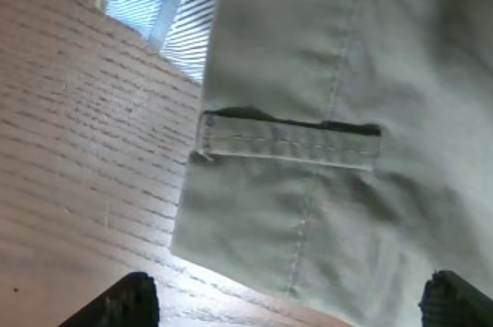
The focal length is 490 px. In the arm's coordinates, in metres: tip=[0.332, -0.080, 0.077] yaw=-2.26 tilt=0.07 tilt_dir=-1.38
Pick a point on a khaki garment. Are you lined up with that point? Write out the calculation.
Khaki garment: pixel (486, 89)
Where the gripper would land: (279, 124)
Error right in the picture ≈ 0.073 m
Error up in the picture ≈ 0.014 m
Picture right, in the arm's axes = (cos(yaw), sin(yaw)) = (cos(-2.26), sin(-2.26)) = (-0.636, -0.772)
Picture up, in the arm's axes = (-sin(yaw), cos(yaw)) = (0.772, -0.636)
Move = error right × picture right + error up × picture up = 0.073 × (-0.636, -0.772) + 0.014 × (0.772, -0.636) = (-0.036, -0.065) m
Goal = tip + move = (0.332, -0.080) + (-0.036, -0.065) = (0.296, -0.145) m
Distance to move = √((-0.036)² + (-0.065)²) = 0.074 m
Lined up (within 0.02 m)? 0.074 ≥ 0.02, so no
